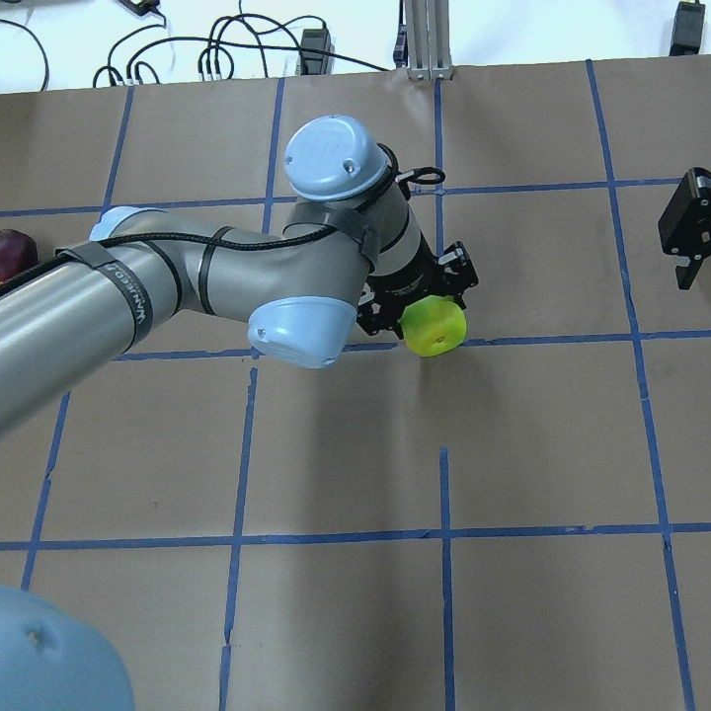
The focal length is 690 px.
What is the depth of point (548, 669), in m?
0.720
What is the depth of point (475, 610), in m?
0.749
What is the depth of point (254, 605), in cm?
76.7
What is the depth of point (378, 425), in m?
0.842
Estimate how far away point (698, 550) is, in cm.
76.5
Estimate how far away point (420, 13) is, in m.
0.954
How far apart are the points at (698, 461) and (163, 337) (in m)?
0.687
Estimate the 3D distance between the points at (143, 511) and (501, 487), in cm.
42.2
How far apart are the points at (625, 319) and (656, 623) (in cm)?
36.4
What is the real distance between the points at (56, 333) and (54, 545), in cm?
49.5
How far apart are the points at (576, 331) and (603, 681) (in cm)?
40.3
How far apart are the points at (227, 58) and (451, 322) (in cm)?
71.8
